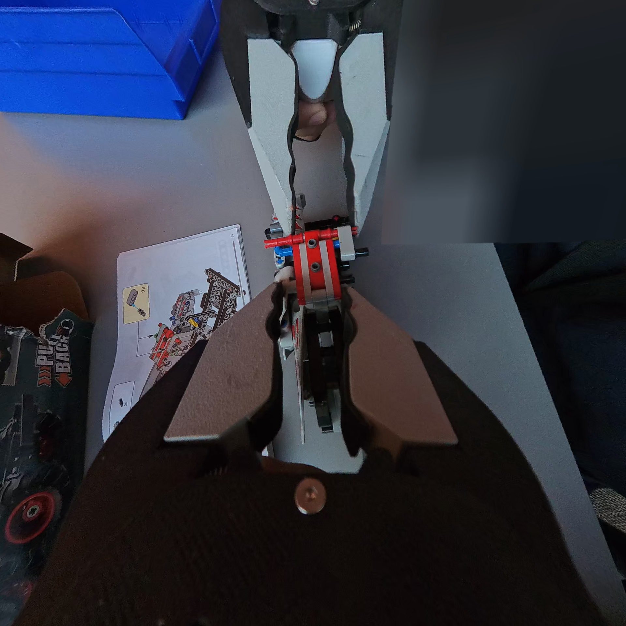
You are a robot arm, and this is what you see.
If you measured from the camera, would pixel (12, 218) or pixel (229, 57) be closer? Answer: pixel (229, 57)
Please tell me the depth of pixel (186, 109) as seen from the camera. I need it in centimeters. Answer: 31.6
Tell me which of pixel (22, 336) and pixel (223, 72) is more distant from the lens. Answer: pixel (223, 72)
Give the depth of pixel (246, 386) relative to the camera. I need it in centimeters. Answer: 7.7
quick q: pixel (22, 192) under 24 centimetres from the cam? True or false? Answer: False
